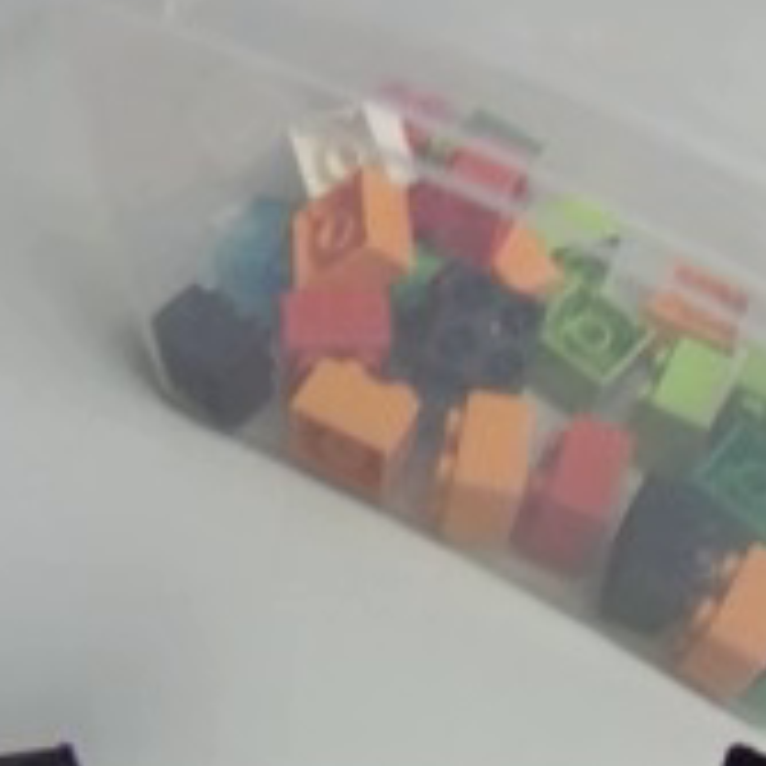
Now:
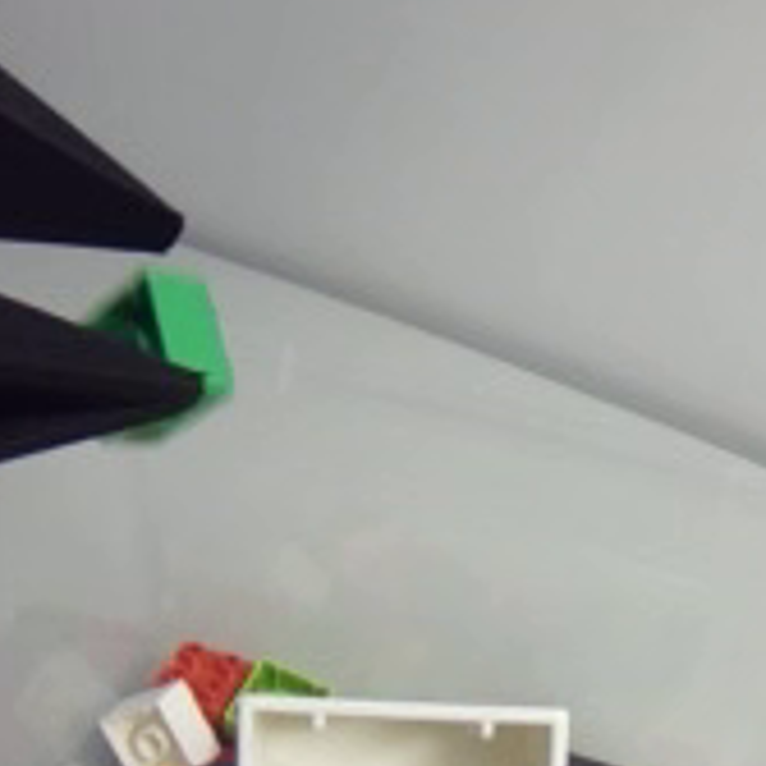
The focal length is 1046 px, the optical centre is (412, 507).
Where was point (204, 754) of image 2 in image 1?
[406, 170]
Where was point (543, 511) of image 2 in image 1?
out of view
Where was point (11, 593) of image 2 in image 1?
out of view
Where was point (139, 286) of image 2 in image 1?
out of view
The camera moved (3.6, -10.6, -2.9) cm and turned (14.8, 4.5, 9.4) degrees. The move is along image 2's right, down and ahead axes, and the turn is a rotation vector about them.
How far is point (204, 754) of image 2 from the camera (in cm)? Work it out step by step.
Match in image 1: (406, 170)
Lens distortion: too large to triangulate
Depth ≈ 36.6 cm
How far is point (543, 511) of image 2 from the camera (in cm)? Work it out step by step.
Match in image 1: out of view, so can't triangulate
Depth ≈ 32.2 cm
